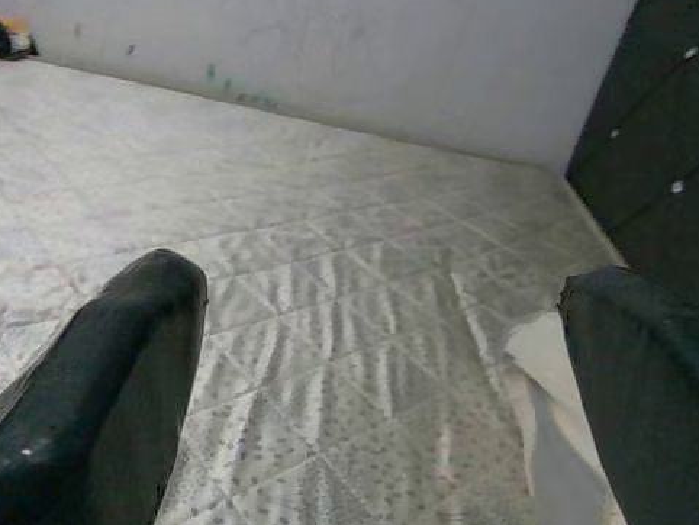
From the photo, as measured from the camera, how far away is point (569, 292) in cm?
10.6

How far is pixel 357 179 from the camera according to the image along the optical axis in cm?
114.1

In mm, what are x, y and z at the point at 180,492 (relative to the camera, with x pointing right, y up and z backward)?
(-145, -198, -508)

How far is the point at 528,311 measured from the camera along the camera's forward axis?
2.871 ft

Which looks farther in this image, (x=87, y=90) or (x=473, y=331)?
(x=87, y=90)

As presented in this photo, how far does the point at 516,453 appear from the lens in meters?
0.636

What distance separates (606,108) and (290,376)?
3.107ft

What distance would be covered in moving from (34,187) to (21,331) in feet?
1.091

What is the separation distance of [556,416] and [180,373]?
528mm

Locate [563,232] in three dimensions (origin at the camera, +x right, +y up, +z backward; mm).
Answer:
(405, 56, -1127)

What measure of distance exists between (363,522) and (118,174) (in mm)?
695

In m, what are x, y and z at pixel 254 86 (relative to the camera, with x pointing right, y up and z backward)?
(-0.217, 0.403, -1.351)

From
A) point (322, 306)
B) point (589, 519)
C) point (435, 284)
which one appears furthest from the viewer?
point (435, 284)

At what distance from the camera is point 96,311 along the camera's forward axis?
0.073 meters

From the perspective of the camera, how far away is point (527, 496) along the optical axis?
0.593 metres

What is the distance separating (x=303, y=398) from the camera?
63.3 cm

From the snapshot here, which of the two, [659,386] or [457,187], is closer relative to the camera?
[659,386]

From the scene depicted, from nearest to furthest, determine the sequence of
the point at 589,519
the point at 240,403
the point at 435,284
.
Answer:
the point at 589,519 → the point at 240,403 → the point at 435,284

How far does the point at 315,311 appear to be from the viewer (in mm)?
765

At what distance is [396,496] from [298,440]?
0.355 ft

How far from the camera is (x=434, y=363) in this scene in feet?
2.396

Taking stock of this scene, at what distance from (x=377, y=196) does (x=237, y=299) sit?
43.2 centimetres

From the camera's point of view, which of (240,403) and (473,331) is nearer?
(240,403)
